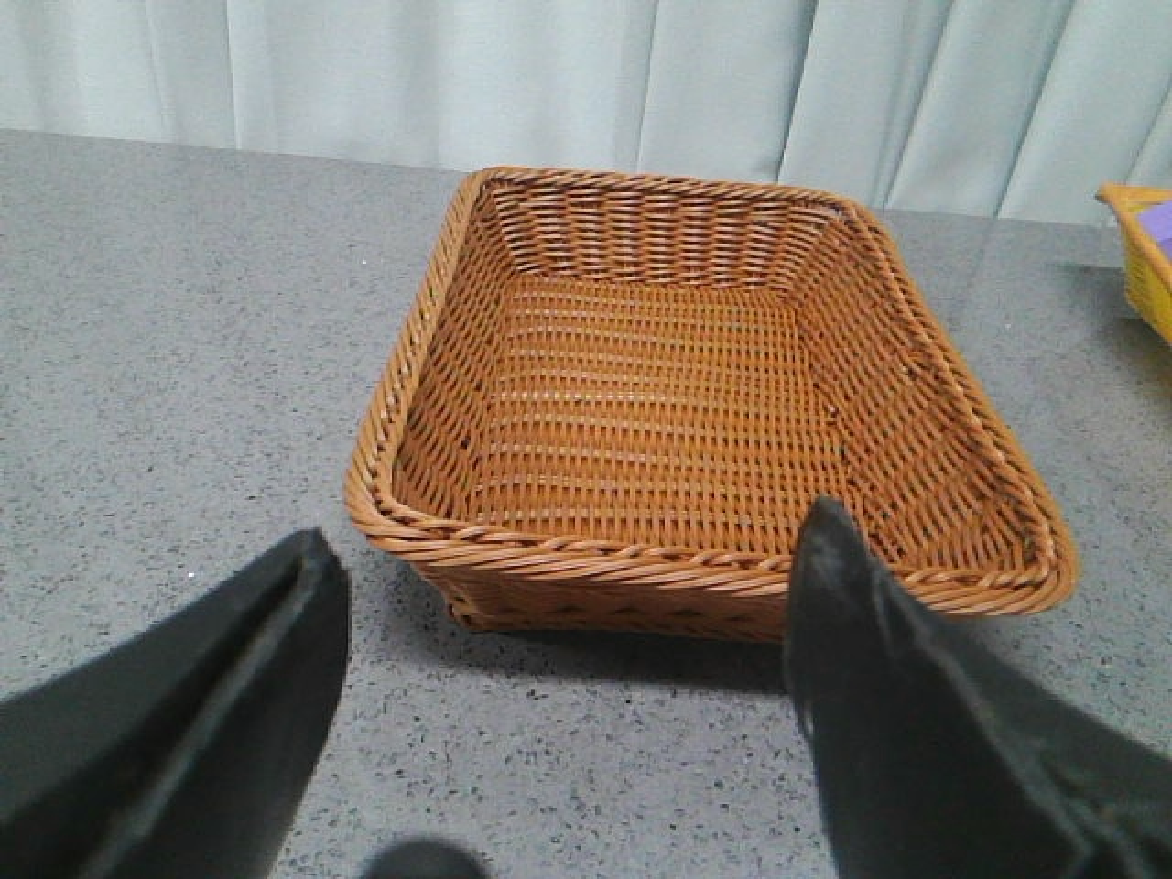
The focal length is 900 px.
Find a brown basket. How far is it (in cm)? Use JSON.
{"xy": [636, 367], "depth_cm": 47.5}
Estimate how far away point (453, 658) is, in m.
0.32
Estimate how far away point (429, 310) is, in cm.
39.2
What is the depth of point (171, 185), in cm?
64.2
